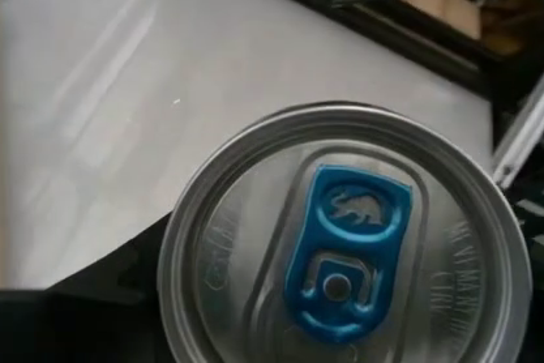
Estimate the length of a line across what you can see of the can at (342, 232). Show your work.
Physical size ≈ 5.7 cm
Opposite edges: (166, 232), (519, 232)
Size in pixels = 519 - 166 = 353 px
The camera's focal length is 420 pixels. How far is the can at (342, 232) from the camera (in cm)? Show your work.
Distance from the camera = focal length · physical size / size in pixels = 420 · 5.7 / 353 = 6.8 cm
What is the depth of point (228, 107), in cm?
35.1
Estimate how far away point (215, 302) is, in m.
0.071
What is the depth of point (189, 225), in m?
0.071
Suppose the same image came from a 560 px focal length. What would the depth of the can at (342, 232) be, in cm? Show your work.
Distance from the camera = focal length · physical size / size in pixels = 560 · 5.7 / 353 = 9.0 cm
